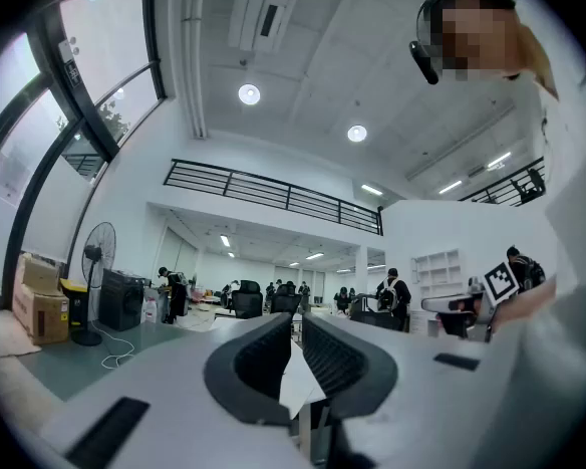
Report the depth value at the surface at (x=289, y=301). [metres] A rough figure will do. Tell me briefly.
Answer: The surface at (x=289, y=301) sits about 2.0m away.
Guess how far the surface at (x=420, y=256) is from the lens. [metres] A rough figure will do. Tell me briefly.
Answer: Roughly 2.7m from the viewpoint.
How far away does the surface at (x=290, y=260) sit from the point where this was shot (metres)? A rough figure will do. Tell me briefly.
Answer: About 6.0m from the camera.
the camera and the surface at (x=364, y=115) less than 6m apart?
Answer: Yes
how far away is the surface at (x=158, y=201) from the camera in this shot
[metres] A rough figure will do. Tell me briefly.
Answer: Looks like 2.7m.
